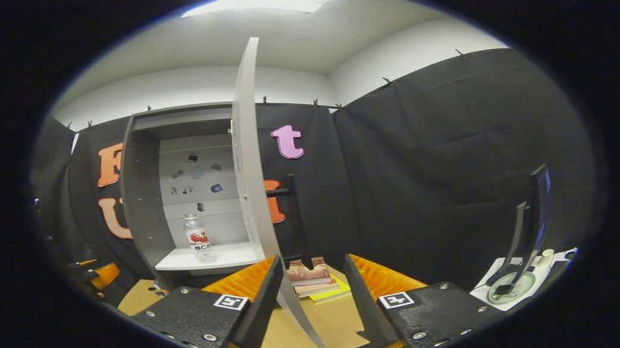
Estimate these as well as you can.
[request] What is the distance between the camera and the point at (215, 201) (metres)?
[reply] 0.709 metres
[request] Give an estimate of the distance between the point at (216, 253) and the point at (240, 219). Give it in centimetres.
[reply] 22.5 centimetres
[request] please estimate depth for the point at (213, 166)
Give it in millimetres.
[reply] 732 millimetres
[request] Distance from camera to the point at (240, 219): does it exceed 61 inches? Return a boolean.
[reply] False
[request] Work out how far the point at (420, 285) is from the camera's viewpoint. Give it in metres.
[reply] 0.071 metres
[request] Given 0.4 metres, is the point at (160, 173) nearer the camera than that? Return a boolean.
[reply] False
